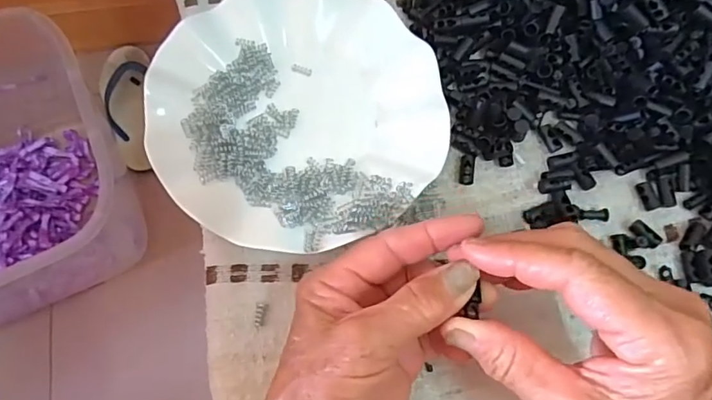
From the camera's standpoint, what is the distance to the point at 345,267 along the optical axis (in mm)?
254

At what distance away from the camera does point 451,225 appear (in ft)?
0.83

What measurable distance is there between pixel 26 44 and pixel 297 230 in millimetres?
757

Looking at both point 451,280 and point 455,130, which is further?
point 455,130

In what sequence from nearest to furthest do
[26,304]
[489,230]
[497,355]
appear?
[497,355], [489,230], [26,304]

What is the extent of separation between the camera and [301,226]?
0.30 metres

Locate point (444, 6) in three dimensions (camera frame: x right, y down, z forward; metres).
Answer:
(0.061, -0.135, 0.355)

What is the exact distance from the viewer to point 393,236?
0.838 feet

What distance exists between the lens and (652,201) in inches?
12.97

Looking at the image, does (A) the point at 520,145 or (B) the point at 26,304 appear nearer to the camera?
(A) the point at 520,145

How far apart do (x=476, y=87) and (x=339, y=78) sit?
0.09 metres

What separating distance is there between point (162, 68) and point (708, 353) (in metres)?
0.31

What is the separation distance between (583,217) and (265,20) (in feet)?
0.81

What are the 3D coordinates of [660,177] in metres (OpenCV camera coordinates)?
(0.193, -0.015, 0.337)

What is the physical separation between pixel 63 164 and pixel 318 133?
646mm

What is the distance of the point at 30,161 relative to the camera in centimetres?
78.6

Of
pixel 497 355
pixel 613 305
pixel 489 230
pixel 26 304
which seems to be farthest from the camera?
pixel 26 304

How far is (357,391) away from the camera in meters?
0.22

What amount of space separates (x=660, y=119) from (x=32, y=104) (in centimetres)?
92.2

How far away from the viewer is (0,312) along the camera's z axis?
71.4cm

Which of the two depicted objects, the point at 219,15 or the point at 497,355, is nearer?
the point at 497,355

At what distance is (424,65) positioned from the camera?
0.33 meters

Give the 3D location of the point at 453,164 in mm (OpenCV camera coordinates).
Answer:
(63, -24, 337)
